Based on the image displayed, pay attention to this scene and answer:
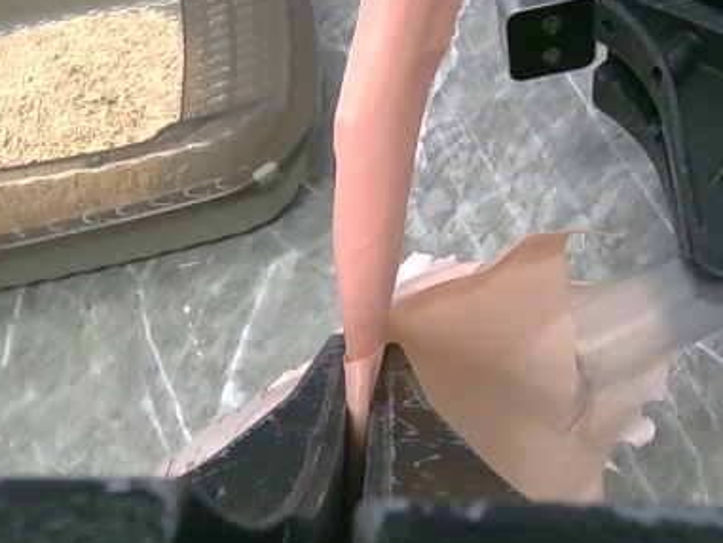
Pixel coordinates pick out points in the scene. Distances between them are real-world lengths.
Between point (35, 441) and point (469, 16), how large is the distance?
0.378m

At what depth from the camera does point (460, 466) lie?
0.085 meters

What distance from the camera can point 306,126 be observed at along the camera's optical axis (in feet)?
1.299

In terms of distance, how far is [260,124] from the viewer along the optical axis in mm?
378

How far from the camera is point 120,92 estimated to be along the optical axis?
1.619 ft

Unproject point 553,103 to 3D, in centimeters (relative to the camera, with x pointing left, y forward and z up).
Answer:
(-12.1, 46.2, 10.6)

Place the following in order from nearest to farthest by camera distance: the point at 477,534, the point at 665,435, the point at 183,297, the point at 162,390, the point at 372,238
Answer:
the point at 477,534 < the point at 372,238 < the point at 665,435 < the point at 162,390 < the point at 183,297

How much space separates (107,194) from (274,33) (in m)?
0.129

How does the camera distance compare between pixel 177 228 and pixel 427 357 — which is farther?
pixel 177 228

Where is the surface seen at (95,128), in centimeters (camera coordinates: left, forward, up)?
(16.7, 47.4, 9.0)

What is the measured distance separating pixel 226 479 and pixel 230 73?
0.352 m

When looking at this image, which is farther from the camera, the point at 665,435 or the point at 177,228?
the point at 177,228

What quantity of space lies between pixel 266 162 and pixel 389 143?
29.1 cm

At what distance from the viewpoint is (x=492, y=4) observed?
514mm

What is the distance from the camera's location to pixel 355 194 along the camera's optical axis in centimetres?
10.1

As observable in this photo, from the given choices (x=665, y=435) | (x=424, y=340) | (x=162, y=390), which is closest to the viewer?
(x=424, y=340)

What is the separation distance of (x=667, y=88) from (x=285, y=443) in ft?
0.720

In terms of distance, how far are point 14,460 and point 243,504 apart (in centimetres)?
36.1

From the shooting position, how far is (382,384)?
11.7 cm

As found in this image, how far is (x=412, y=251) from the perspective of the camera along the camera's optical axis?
0.419 meters

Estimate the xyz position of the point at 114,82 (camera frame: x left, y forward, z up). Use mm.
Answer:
(163, 498, 125)

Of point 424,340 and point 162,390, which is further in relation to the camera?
point 162,390

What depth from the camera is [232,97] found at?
394 mm
